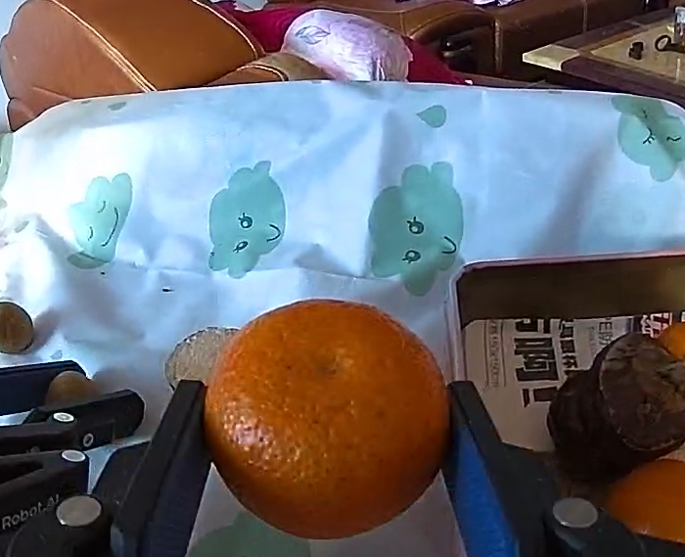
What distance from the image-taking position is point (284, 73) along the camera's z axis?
3.568 feet

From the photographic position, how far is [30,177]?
34.9cm

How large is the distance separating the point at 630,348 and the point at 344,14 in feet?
4.444

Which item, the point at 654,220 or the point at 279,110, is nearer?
the point at 654,220

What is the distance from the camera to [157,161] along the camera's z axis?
32.7 centimetres

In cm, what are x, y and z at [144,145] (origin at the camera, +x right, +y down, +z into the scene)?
(-11.5, -7.7, 33.1)

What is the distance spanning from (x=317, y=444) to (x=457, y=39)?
2116 millimetres

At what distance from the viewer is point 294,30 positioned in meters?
1.307

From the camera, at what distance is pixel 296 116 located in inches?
12.23

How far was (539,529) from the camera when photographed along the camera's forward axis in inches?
2.94

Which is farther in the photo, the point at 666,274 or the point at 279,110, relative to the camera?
the point at 279,110

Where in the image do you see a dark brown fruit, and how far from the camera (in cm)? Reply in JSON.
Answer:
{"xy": [623, 409], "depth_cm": 15.2}

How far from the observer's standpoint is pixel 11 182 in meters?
0.360

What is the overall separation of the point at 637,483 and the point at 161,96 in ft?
1.092

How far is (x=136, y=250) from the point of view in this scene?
0.319 meters

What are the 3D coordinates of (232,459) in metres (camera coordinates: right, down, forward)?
(-0.019, 0.032, 0.100)

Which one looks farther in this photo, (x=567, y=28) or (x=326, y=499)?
(x=567, y=28)

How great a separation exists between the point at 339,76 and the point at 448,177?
1.029 metres
